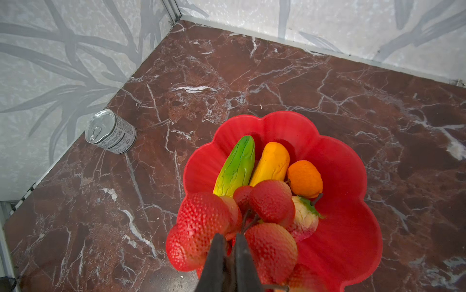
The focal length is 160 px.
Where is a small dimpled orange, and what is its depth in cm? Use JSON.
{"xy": [306, 185], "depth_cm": 22.0}
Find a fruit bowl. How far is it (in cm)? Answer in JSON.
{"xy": [340, 252], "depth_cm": 18.9}
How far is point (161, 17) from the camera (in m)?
0.555
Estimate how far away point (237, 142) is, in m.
0.288
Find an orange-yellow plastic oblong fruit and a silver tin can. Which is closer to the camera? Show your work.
Orange-yellow plastic oblong fruit: pixel (274, 162), depth ≈ 24.2 cm
Silver tin can: pixel (109, 132), depth ≈ 33.0 cm
Comparison: 24.2 < 33.0
Closer: orange-yellow plastic oblong fruit
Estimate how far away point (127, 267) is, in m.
0.285
